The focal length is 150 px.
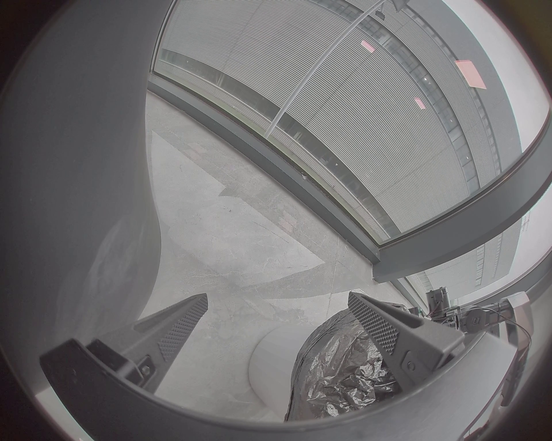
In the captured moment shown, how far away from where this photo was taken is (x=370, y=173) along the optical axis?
441 mm

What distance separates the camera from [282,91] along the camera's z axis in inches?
14.22

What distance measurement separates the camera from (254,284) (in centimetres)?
30.6

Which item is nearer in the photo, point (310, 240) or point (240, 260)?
point (240, 260)

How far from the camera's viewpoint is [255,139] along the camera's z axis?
462 millimetres

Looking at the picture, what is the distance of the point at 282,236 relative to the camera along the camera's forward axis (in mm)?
403

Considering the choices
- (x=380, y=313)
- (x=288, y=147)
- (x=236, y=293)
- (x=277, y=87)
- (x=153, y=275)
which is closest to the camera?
(x=380, y=313)

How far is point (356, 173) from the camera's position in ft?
1.51

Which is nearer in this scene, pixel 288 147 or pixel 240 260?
pixel 240 260

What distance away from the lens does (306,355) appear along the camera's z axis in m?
0.11

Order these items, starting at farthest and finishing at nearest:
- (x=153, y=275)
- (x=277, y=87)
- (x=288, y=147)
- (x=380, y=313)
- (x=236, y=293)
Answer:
(x=288, y=147) → (x=277, y=87) → (x=236, y=293) → (x=153, y=275) → (x=380, y=313)

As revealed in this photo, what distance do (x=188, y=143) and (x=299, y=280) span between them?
0.49 m

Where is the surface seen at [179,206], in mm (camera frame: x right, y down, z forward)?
(-209, -34, 286)

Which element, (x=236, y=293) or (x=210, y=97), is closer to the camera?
(x=236, y=293)

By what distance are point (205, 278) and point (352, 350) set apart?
259mm

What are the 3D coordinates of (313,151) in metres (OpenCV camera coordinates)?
(0.125, -0.239, 0.465)

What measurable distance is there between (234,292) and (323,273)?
276 mm

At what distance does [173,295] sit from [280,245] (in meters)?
0.27

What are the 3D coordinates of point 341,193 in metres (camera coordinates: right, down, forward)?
(0.244, -0.108, 0.527)

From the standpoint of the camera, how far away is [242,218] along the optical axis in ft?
1.18

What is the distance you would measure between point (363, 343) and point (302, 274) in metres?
0.29

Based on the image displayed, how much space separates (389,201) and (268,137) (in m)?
0.50

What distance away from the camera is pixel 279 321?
29.5 cm
